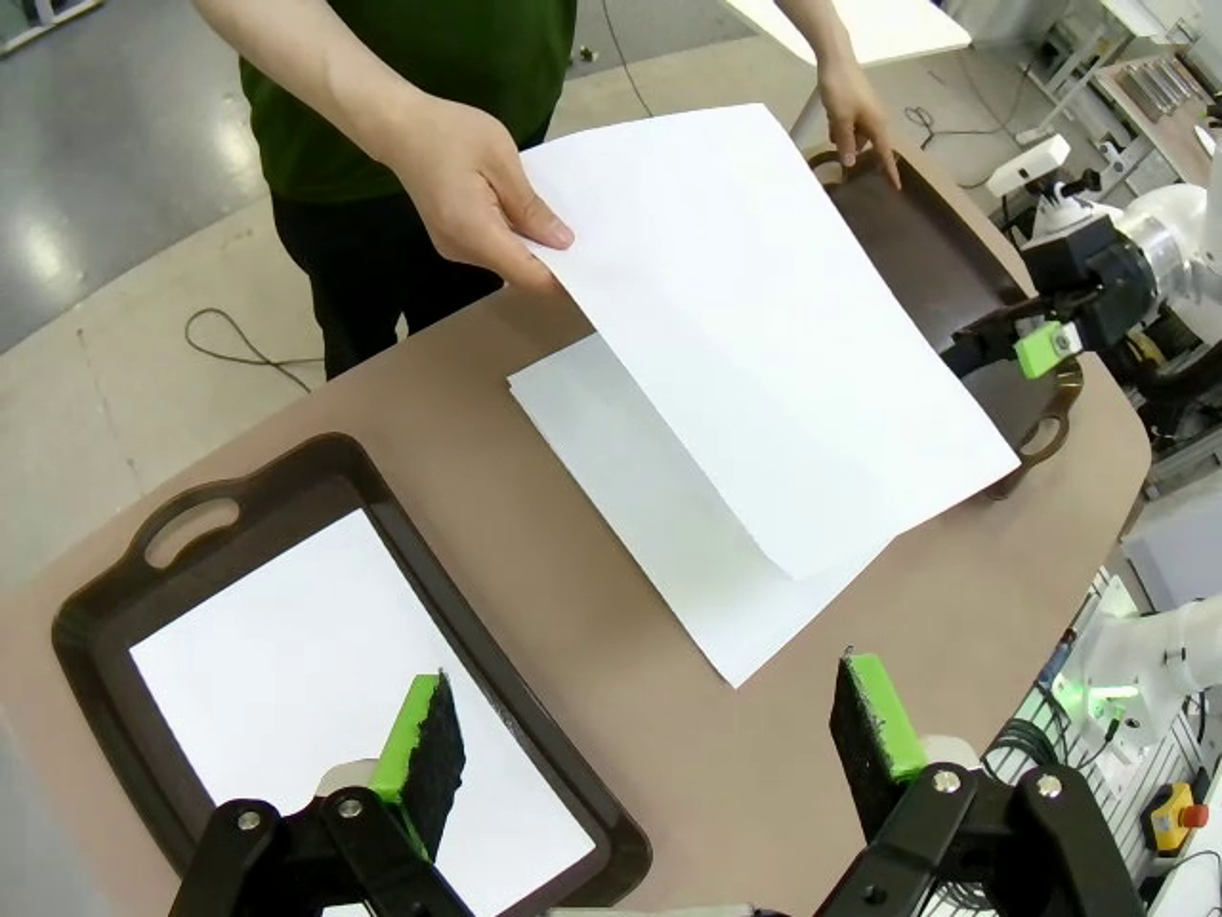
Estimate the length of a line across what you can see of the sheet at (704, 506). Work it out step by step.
True size: about 30.4 cm
Opposite edges: (558, 354), (812, 618)
Apparent size = sqrt((812 - 558)^2 + (618 - 354)^2) = 366 px
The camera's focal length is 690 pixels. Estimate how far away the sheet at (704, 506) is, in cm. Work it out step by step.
Depth = focal length * true size / apparent size = 690 * 30.4 / 366 = 57.3 cm
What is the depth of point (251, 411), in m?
1.392
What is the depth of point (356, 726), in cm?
43.1
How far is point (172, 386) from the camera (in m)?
1.363
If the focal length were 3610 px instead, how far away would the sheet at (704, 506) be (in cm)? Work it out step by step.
Depth = focal length * true size / apparent size = 3610 * 30.4 / 366 = 299.8 cm
